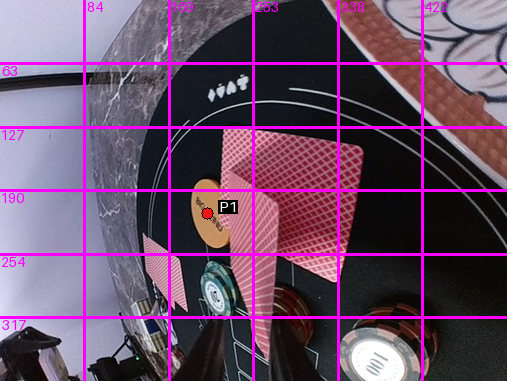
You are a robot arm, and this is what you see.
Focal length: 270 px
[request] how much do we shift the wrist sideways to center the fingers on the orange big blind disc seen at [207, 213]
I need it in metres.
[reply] Probably 0.028 metres left.
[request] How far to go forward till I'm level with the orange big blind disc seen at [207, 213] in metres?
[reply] Approx. 0.101 metres.
